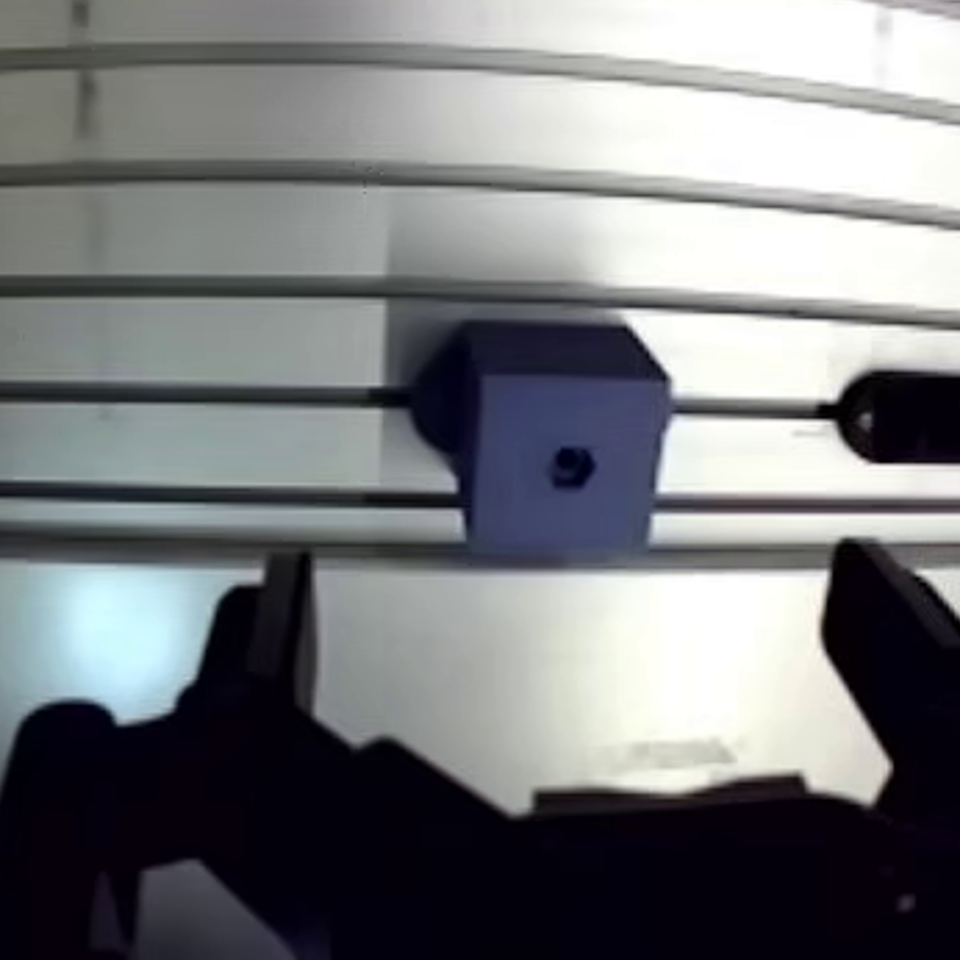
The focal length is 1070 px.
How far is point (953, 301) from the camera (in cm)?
46.1
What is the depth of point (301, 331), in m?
0.459
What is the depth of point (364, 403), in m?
0.478
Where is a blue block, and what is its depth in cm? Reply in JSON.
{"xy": [539, 403], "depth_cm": 40.2}
